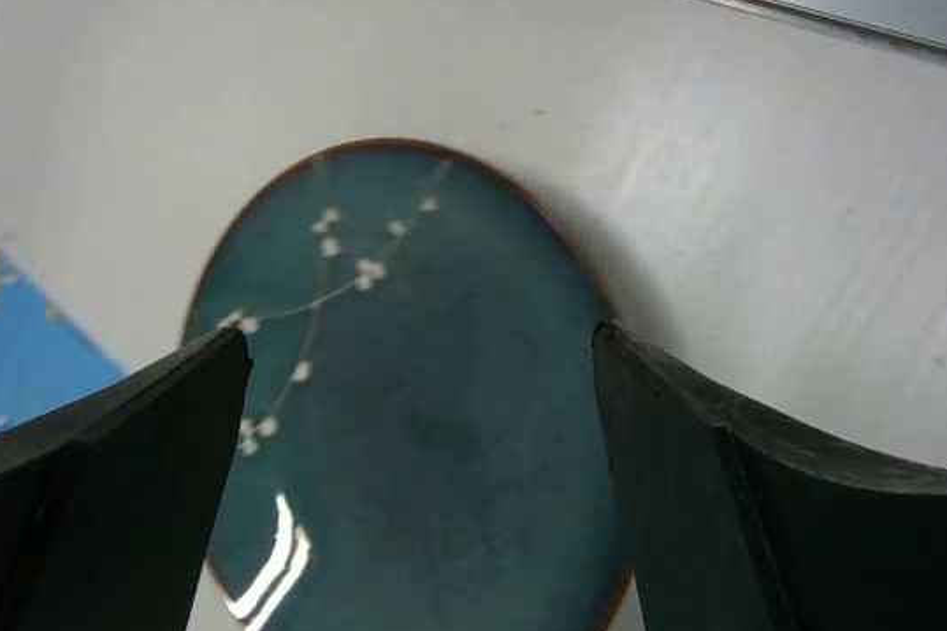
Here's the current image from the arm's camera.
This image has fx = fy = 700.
What lateral offset do the fingertips have to make up to be aligned with the plate near (417, 517) in centimetres? Tell me briefly.
=> Something like 0.5 centimetres left.
Quick check: fingertips to the plate near (417, 517), along the approach axis, how far in centimetres? Tell me briefly.
=> Approximately 1.2 centimetres.
